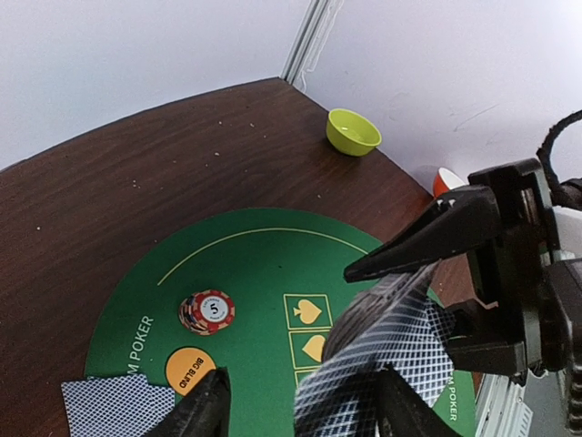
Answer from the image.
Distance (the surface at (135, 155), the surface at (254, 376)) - 34 centimeters
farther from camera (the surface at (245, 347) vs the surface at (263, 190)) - The surface at (263, 190)
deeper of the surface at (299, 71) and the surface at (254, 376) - The surface at (299, 71)
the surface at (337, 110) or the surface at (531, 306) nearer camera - The surface at (531, 306)
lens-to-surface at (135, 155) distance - 39 centimeters
